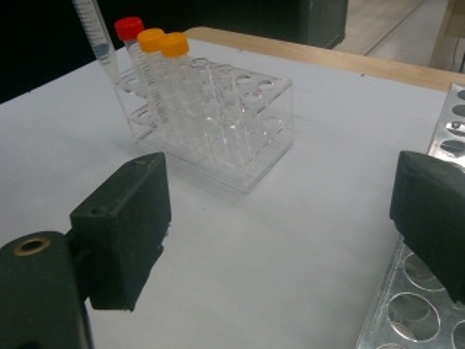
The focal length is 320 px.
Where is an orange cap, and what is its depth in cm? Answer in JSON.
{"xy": [173, 41], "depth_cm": 22.8}
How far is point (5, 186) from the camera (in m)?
0.310
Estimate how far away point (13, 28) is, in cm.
71.8
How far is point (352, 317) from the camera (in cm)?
19.7
